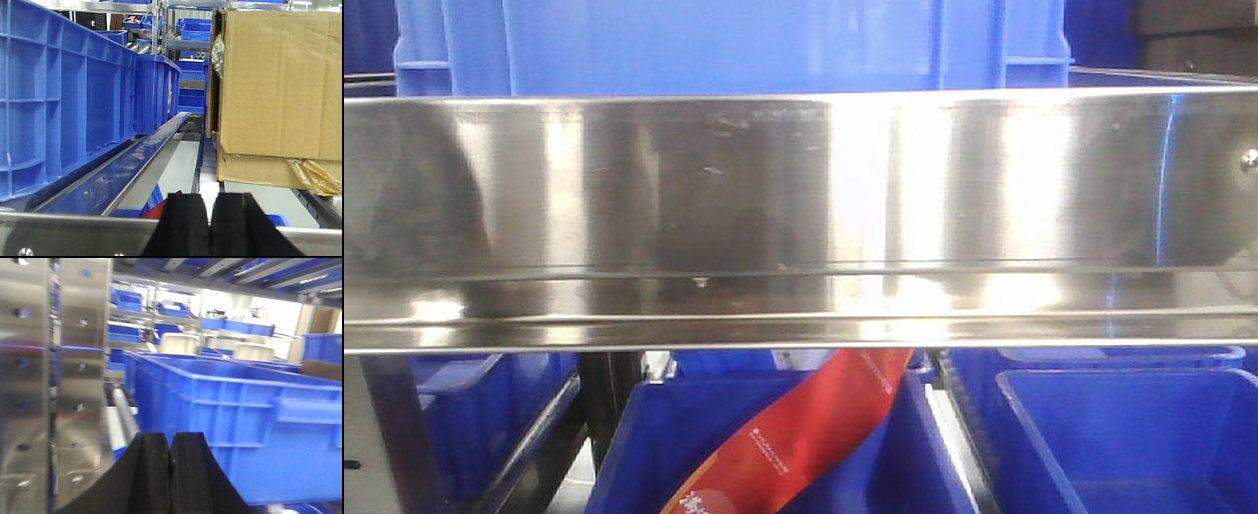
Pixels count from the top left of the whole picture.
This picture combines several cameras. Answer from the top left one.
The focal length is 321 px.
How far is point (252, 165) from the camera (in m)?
0.357
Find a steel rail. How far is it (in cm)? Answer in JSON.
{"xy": [66, 251], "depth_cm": 18.8}
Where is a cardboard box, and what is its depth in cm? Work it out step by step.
Pixel: (313, 87)
Opposite edges: (311, 190), (313, 12)
Apparent size = √((313 − 311)² + (190 − 12)²) = 178 px
Physical size ≈ 18.6 cm
Depth = focal length × physical size / apparent size = 321 × 18.6 / 178 = 33.5 cm
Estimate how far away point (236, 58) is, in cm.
34.1
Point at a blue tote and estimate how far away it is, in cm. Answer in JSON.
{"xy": [66, 93], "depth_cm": 32.5}
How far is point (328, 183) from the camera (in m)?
0.348
